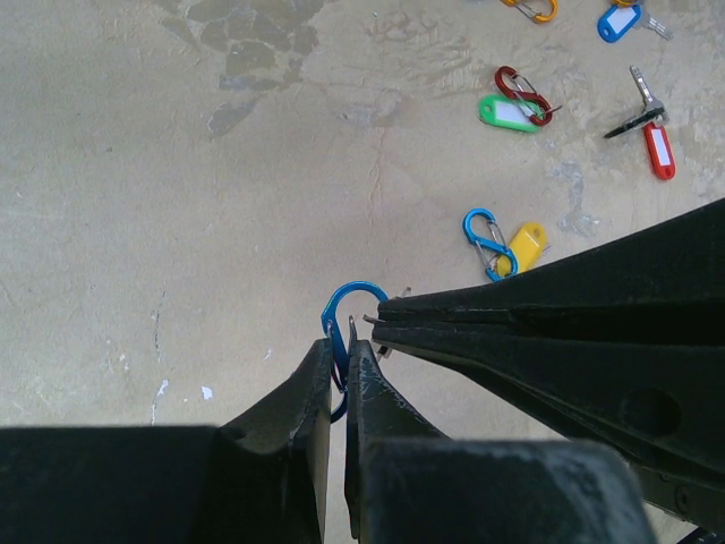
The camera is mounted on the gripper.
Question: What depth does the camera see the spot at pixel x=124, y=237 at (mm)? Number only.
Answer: 227

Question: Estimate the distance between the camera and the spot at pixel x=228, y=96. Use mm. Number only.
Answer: 249

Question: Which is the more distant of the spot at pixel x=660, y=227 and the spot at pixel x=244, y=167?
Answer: spot at pixel x=244, y=167

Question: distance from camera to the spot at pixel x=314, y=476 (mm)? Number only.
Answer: 73

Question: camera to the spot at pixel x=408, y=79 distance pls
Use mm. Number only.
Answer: 285

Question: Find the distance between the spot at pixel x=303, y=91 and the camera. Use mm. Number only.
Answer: 263

